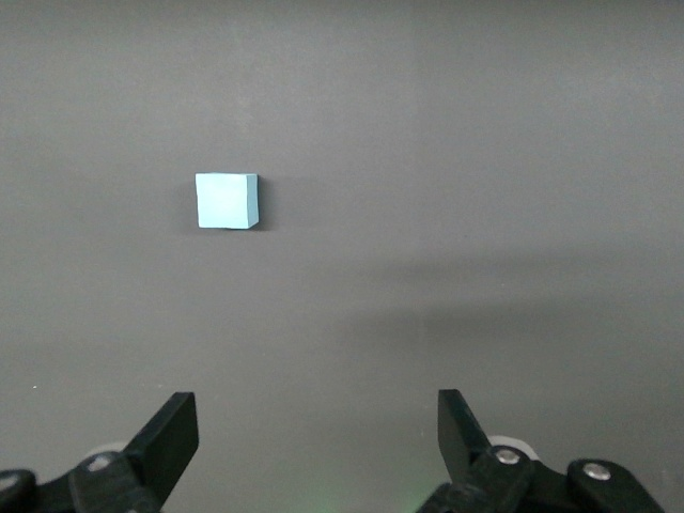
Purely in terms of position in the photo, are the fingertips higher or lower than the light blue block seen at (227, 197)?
lower
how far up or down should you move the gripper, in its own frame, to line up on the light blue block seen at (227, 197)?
up 108mm
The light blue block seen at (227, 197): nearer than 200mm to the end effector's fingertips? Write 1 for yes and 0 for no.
0
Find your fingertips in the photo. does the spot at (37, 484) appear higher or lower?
lower
